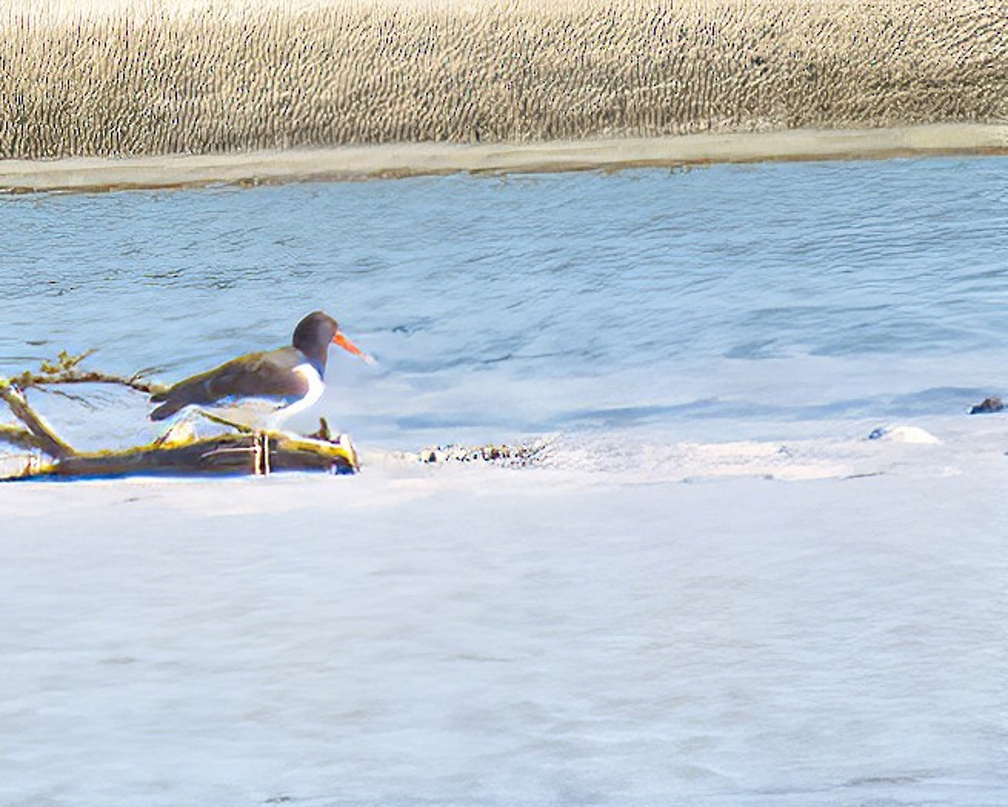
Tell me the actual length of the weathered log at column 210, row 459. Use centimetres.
64 cm
